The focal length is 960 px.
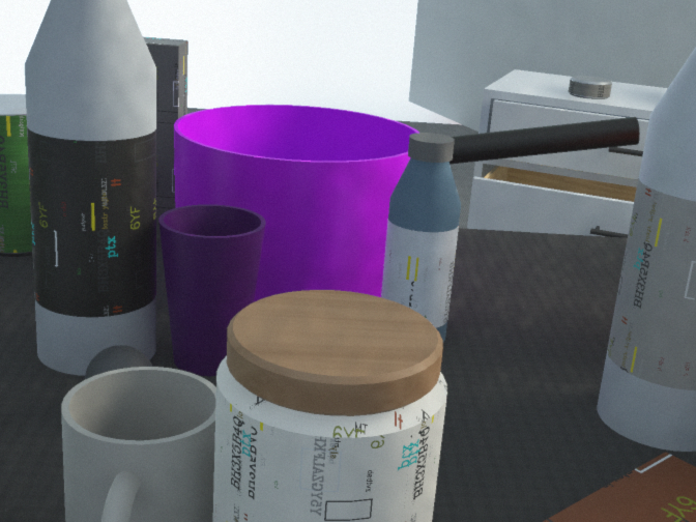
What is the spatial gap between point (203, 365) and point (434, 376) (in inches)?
11.52

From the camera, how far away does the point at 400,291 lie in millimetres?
656

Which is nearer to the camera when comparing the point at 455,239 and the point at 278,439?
the point at 278,439

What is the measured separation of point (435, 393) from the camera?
1.131 feet

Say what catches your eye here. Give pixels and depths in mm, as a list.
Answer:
- jar (328, 411): 318 mm
- bottle (424, 231): 638 mm
- cup (208, 278): 577 mm
- can (0, 174): 749 mm

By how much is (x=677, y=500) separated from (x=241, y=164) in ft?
1.197

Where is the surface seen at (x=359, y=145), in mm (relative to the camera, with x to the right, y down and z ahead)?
(11, -103, 855)

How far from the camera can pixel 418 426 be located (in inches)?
13.01

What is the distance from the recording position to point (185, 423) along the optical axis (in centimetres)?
43.0

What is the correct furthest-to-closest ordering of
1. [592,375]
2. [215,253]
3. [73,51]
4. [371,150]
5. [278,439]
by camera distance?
1. [371,150]
2. [592,375]
3. [215,253]
4. [73,51]
5. [278,439]

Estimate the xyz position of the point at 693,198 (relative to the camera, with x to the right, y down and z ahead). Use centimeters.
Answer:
(18.5, -3.4, 51.4)

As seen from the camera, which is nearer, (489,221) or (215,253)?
(215,253)

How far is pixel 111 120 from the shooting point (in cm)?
54.6

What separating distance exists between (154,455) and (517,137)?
1.544 ft

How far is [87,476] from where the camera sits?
376 mm

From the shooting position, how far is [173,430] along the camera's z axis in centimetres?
43.4

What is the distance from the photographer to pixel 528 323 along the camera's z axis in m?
0.724

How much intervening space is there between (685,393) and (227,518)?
1.017ft
